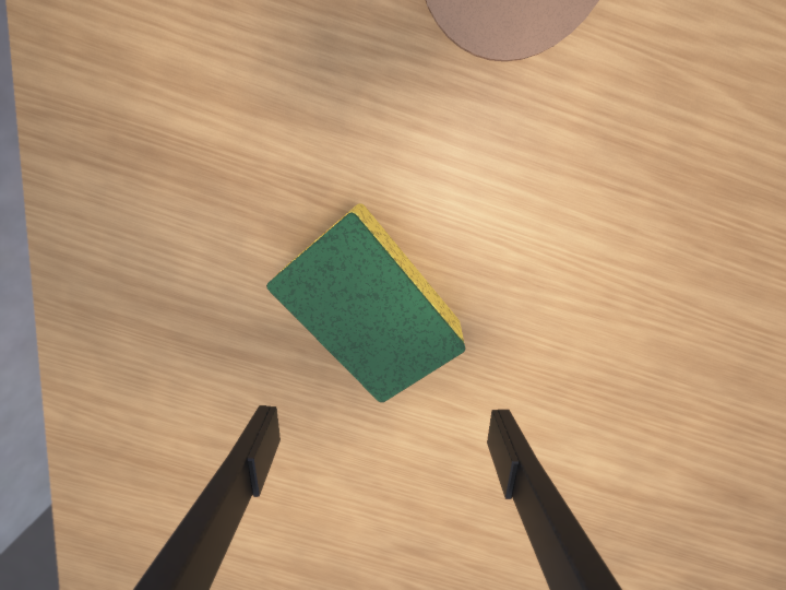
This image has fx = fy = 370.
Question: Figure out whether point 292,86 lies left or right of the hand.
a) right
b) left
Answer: b

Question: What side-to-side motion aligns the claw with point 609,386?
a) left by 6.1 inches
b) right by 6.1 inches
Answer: b

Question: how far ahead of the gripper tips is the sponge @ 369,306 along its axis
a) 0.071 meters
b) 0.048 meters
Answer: a

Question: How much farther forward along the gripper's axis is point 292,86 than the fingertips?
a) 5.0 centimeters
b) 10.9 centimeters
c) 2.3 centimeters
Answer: b

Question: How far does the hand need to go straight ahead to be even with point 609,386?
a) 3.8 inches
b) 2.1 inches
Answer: a

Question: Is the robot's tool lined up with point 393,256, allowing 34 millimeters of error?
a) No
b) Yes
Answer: a

